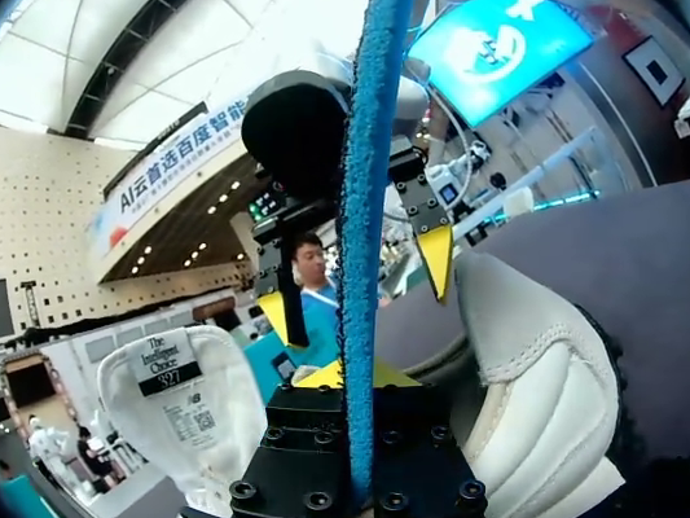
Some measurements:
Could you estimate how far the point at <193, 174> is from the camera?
The camera is 18.9 ft from the point at <193, 174>.

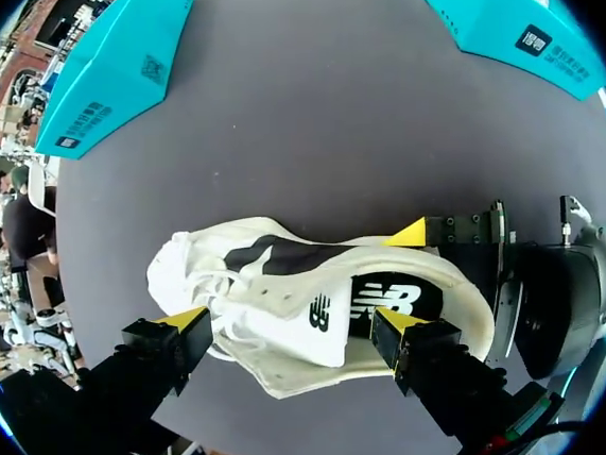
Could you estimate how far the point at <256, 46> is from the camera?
The camera is 0.7 ft from the point at <256, 46>.

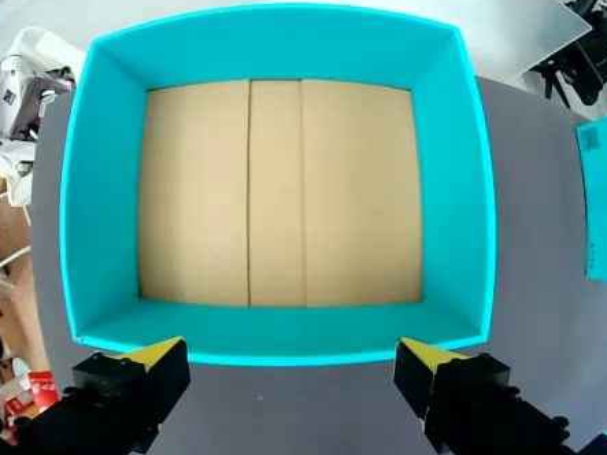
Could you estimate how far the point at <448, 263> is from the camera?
The camera is 0.9 ft from the point at <448, 263>.

